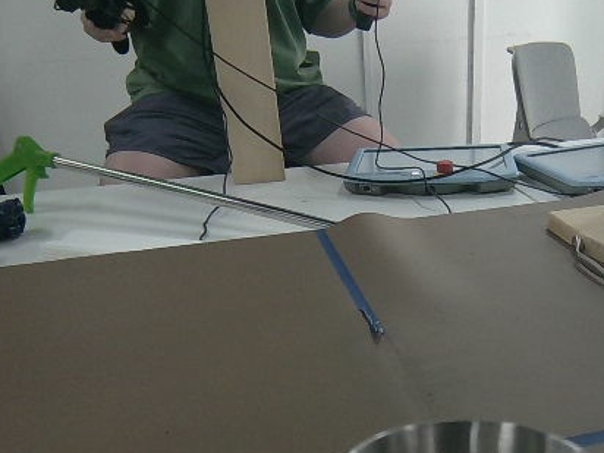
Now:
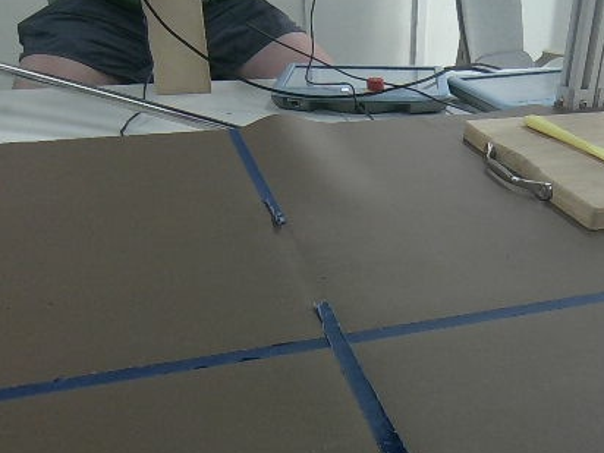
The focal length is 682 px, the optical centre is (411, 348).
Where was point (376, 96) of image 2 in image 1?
[445, 178]
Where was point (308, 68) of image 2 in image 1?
[377, 152]
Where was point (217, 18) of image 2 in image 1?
[287, 107]
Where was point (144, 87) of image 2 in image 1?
[224, 179]
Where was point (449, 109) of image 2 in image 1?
[518, 187]
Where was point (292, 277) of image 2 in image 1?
[399, 395]
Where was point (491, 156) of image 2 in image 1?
[581, 249]
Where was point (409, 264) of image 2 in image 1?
[515, 377]
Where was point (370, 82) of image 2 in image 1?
[439, 165]
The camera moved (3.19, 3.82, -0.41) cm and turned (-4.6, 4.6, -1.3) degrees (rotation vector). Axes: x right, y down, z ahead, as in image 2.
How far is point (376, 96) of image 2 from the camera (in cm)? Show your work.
In image 1: (445, 178)
Lens distortion: small
Corrected for the turn = (445, 178) rotated by (4.6, -4.6, 1.3) degrees = (395, 119)
Disparity in y = 119 - 96 = 23 px
Pixels from centre = 119 - 348 = -229 px
Depth = (focal length · move down - pixels from centre · move ahead) / disparity = (682 · 3.82 - (-229) · (-0.41)) / 23 = (2605.24 - 93.89) / 23 = 2511.35 / 23 = 109.2 cm
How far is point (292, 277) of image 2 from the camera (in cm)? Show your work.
In image 1: (399, 395)
Lens distortion: small
Corrected for the turn = (399, 395) rotated by (4.6, -4.6, 1.3) degrees = (344, 339)
Disparity in y = 339 - 277 = 62 px
Pixels from centre = 339 - 348 = -9 px
Depth = (focal length · move down - pixels from centre · move ahead) / disparity = (682 · 3.82 - (-9) · (-0.41)) / 62 = (2605.24 - 3.69) / 62 = 2601.55 / 62 = 42.0 cm
